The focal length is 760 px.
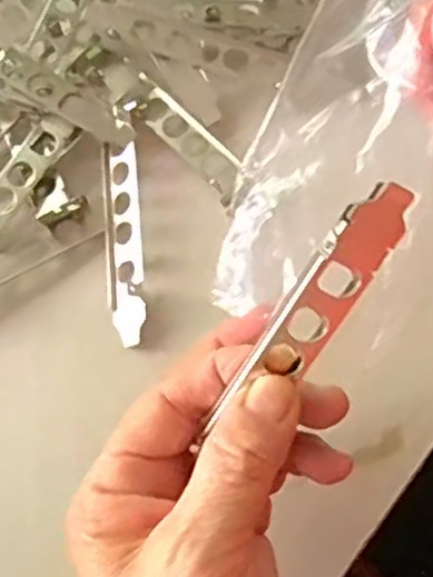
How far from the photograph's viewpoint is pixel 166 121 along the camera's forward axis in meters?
0.383

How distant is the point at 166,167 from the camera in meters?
0.379

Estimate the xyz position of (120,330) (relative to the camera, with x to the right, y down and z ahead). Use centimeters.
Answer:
(-4.4, 2.0, 36.0)

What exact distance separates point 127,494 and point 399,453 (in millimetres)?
138

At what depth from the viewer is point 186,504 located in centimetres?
23.6

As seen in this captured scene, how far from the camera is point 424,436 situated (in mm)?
337

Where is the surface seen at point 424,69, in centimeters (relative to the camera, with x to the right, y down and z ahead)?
(7.3, -7.7, 26.2)

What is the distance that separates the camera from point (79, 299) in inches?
14.54

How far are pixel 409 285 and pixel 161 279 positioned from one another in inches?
4.65

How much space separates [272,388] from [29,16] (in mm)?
250

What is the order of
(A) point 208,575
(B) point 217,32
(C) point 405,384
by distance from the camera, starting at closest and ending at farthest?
(A) point 208,575 < (C) point 405,384 < (B) point 217,32

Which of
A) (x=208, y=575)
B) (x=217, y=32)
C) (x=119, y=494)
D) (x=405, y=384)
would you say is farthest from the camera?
(x=217, y=32)

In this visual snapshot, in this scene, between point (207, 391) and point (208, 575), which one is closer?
point (208, 575)

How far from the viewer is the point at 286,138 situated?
27.1 centimetres

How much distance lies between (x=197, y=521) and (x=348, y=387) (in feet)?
0.446

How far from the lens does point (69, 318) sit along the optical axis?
367 mm

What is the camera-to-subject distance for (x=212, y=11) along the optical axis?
1.287 feet

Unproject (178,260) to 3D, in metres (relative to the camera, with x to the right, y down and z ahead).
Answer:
(-0.018, -0.013, 0.368)

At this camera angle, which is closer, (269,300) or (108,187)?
(269,300)

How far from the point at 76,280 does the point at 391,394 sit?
6.27 inches

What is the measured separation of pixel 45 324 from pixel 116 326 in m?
0.035

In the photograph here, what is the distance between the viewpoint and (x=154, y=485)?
25.4 cm

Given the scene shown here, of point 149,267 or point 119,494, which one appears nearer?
point 119,494
